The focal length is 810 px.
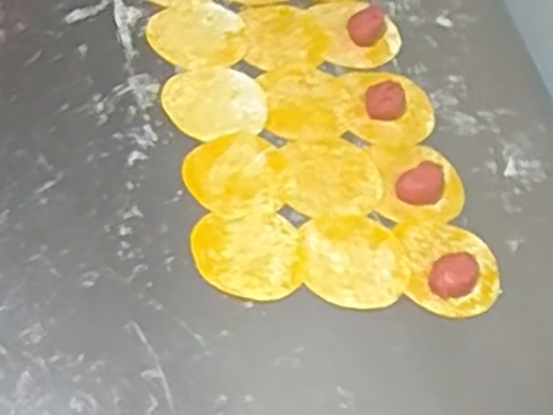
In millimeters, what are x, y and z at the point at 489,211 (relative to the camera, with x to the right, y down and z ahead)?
(169, 6, 703)

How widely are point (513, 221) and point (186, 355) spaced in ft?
0.971

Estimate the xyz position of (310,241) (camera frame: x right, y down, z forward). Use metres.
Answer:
(0.025, 0.029, 0.655)

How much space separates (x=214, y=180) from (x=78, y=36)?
7.47 inches

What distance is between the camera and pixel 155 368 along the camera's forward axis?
571 millimetres

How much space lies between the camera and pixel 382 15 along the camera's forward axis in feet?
2.556

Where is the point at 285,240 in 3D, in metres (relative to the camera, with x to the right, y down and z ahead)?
(0.004, 0.027, 0.650)

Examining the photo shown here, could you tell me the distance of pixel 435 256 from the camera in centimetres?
66.7

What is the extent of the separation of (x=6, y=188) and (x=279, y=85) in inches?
10.14

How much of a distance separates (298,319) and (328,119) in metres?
0.192

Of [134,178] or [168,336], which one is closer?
[168,336]

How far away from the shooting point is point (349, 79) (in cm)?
75.0

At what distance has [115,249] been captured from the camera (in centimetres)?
61.7

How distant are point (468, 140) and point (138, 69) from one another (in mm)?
290

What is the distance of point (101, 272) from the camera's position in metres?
0.603

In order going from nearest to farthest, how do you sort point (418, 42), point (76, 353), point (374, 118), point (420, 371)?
point (76, 353) < point (420, 371) < point (374, 118) < point (418, 42)

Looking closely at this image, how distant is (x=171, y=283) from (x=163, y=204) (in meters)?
0.071

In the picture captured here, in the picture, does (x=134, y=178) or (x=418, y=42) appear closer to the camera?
(x=134, y=178)

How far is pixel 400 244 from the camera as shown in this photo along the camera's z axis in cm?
66.8

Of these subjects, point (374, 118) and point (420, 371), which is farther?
point (374, 118)

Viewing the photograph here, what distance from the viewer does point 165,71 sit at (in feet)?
2.358

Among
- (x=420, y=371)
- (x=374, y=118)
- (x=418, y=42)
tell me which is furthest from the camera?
(x=418, y=42)

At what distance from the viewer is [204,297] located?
0.609 metres
